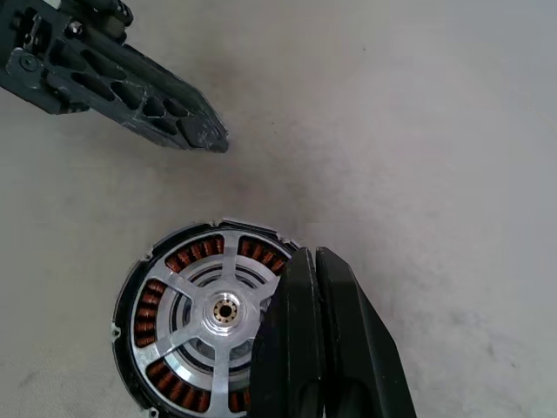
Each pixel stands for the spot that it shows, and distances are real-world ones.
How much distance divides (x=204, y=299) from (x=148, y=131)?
3.34 inches

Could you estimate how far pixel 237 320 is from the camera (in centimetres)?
11.0

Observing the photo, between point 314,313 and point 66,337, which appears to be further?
point 66,337

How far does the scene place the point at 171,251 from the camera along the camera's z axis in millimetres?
119

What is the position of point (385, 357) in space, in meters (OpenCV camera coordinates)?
(0.021, 0.028, 0.064)

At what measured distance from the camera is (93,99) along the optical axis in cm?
14.3

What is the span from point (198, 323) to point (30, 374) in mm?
99

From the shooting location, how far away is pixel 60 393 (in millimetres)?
146

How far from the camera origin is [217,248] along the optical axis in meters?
0.121

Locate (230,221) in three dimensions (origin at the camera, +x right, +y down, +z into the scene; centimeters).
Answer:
(-1.7, 0.5, 13.6)

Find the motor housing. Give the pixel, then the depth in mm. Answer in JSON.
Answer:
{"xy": [150, 323], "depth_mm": 110}

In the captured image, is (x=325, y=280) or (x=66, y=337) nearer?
(x=325, y=280)

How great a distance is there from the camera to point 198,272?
0.384ft

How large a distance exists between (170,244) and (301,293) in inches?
2.52

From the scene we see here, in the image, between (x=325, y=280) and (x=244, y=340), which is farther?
(x=244, y=340)

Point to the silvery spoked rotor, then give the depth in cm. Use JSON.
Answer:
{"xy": [224, 310], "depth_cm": 11.2}

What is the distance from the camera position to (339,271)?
8.1cm

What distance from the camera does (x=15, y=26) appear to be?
5.05 inches
